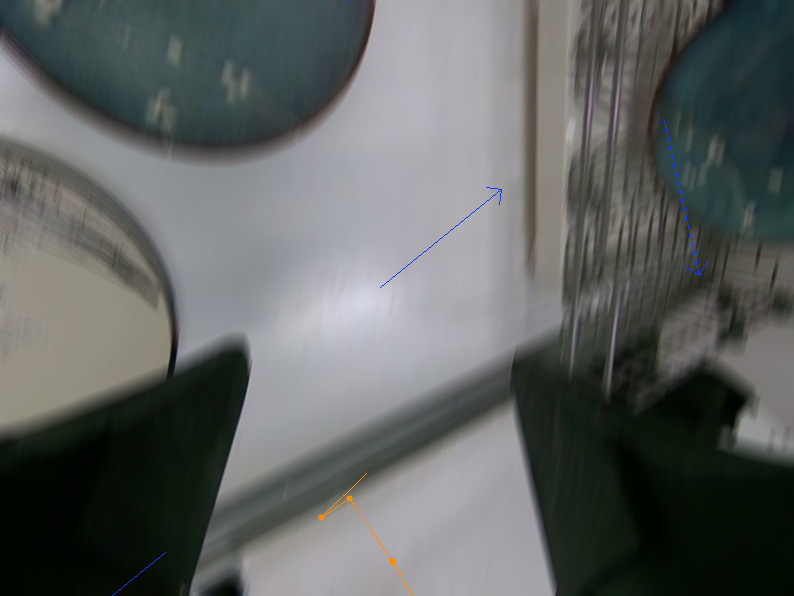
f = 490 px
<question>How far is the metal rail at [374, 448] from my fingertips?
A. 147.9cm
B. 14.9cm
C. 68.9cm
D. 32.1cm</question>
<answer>D.</answer>
